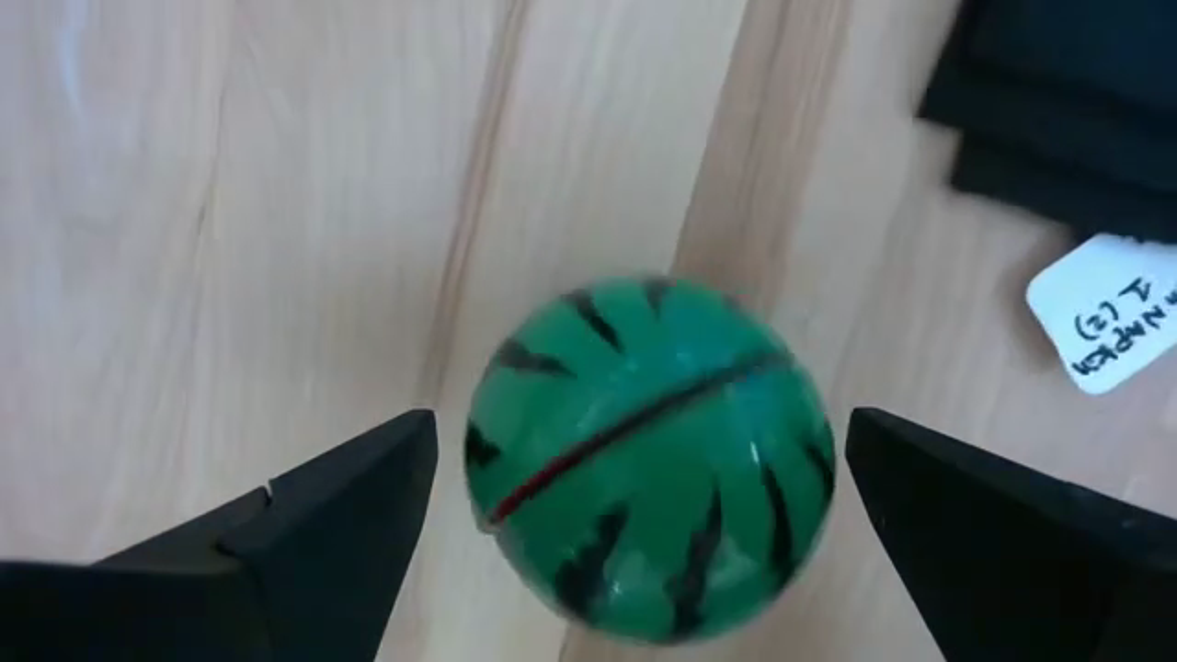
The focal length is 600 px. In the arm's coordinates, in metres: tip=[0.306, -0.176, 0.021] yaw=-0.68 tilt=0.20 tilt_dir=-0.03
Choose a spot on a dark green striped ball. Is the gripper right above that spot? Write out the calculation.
Dark green striped ball: pixel (648, 497)
Where the gripper would land: (648, 441)
Error right in the image ≈ -0.007 m
Error up in the image ≈ 0.004 m
Image right, in the arm's axes = (cos(yaw), sin(yaw)) = (cos(-0.68), sin(-0.68)) = (0.778, -0.629)
Image up, in the arm's axes = (-sin(yaw), cos(yaw)) = (0.629, 0.778)
Move = error right × image right + error up × image up = -0.007 × (0.778, -0.629) + 0.004 × (0.629, 0.778) = (-0.003, 0.008) m
New position = tip + move = (0.306, -0.176) + (-0.003, 0.008) = (0.303, -0.168) m
Length of the move = √((-0.003)² + 0.008²) = 0.009 m
Lined up (within 0.02 m)? 0.009 < 0.02, so yes
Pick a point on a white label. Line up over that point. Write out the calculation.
White label: pixel (1109, 315)
Where the gripper would land: (648, 441)
Error right in the image ≈ 0.118 m
Error up in the image ≈ 0.016 m
Image right, in the arm's axes = (cos(yaw), sin(yaw)) = (cos(-0.68), sin(-0.68)) = (0.778, -0.629)
Image up, in the arm's axes = (-sin(yaw), cos(yaw)) = (0.629, 0.778)
Move = error right × image right + error up × image up = 0.118 × (0.778, -0.629) + 0.016 × (0.629, 0.778) = (0.102, -0.062) m
New position = tip + move = (0.306, -0.176) + (0.102, -0.062) = (0.408, -0.238) m
Length of the move = √(0.102² + (-0.062)²) = 0.119 m
Lined up before the move (within 0.02 m)? 0.119 ≥ 0.02, so no
